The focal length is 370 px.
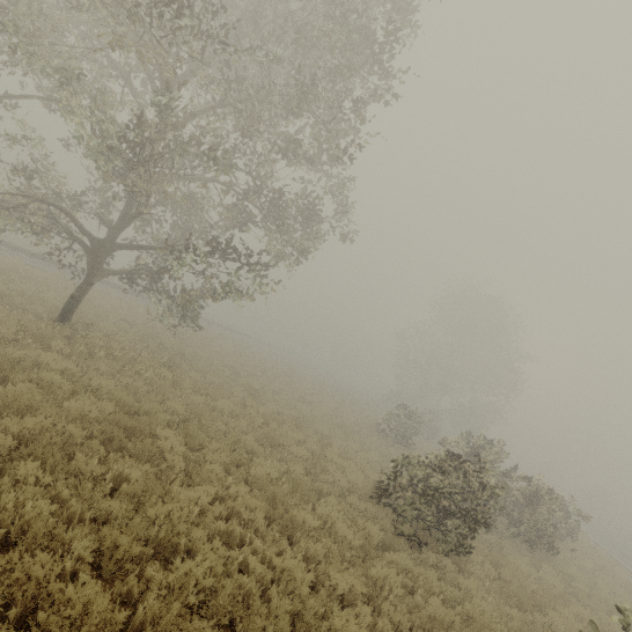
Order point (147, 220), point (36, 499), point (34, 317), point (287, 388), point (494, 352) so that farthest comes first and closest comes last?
point (494, 352) → point (287, 388) → point (147, 220) → point (34, 317) → point (36, 499)

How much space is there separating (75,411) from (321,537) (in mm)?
5578

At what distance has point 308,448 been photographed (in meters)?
14.1

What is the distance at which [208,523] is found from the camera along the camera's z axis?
20.6 feet

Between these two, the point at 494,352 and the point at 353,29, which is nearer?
the point at 353,29

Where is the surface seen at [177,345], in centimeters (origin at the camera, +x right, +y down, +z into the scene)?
(-730, 160, 1912)

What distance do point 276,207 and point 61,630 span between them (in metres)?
12.8

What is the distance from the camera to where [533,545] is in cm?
1484

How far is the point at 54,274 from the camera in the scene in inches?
894

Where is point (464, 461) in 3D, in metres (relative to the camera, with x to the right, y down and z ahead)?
(4.22, 4.18, 10.67)

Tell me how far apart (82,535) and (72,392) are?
4.15m

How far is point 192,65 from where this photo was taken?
13.1 m

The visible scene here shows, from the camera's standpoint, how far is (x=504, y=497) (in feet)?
50.5

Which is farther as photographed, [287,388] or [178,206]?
[287,388]

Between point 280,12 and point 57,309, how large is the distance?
14362 mm

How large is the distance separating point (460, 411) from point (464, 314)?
38.8 feet

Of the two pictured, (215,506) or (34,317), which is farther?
(34,317)

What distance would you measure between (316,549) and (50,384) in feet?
22.4

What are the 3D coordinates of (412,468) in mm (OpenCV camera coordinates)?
(2749, 4391, 10637)

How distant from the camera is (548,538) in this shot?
14.3 m

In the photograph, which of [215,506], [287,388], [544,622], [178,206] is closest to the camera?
[215,506]
